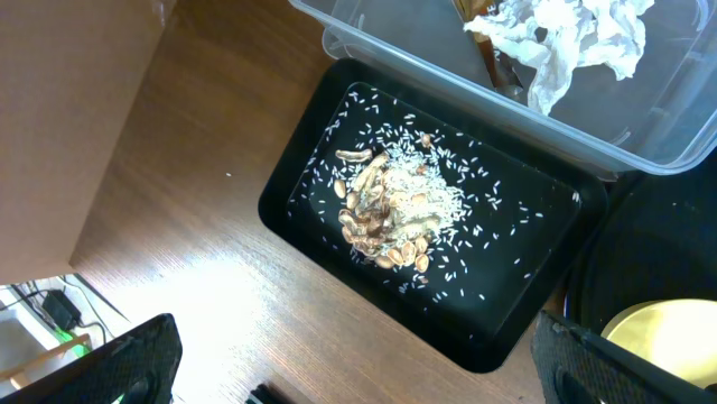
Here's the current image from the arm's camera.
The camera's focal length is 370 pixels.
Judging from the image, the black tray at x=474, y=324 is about 0.282 m long.
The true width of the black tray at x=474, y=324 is 0.200 m.
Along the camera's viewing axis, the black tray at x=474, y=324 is 0.339 m out.
